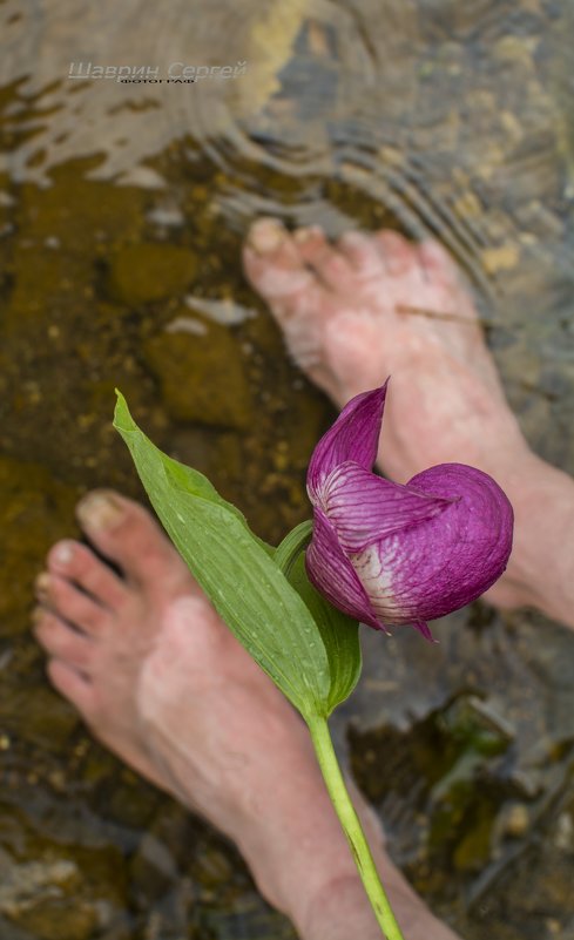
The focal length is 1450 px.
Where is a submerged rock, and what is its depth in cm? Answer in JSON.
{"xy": [201, 376], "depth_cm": 76.8}
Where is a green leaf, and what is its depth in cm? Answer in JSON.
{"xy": [234, 572], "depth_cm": 43.5}
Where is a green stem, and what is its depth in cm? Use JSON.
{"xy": [352, 829], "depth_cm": 42.0}
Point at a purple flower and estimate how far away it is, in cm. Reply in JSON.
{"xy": [400, 529], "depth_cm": 39.7}
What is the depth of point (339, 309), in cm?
81.0
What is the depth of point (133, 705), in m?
0.79
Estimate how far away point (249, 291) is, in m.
0.79
